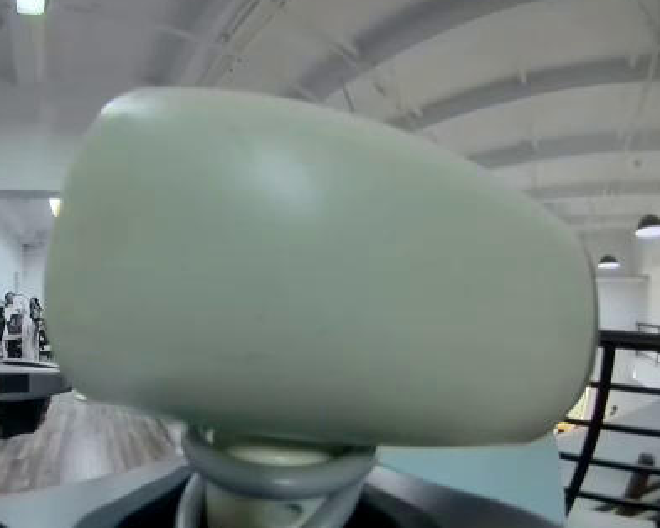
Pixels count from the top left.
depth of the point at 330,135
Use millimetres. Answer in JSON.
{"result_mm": 74}
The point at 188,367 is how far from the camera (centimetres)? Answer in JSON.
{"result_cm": 5.1}
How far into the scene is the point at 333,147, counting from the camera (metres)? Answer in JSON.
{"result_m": 0.073}
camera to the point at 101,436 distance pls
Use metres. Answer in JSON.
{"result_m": 1.242}
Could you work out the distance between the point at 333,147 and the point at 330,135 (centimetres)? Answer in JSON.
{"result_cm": 0.4}
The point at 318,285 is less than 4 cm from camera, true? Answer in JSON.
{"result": false}
